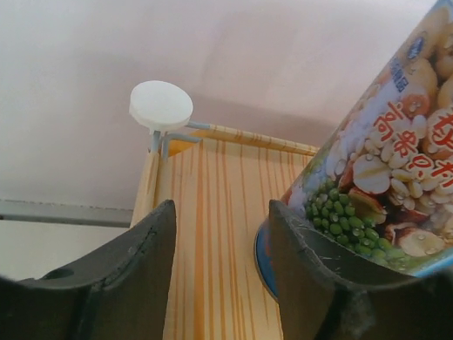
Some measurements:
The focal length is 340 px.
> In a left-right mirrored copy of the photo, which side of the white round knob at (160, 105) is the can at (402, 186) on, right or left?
left
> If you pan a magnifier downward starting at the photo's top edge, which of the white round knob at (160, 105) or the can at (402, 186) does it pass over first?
the white round knob
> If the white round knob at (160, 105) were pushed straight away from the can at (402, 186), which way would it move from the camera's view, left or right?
left
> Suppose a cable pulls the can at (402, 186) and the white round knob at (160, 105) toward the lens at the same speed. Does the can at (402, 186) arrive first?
yes
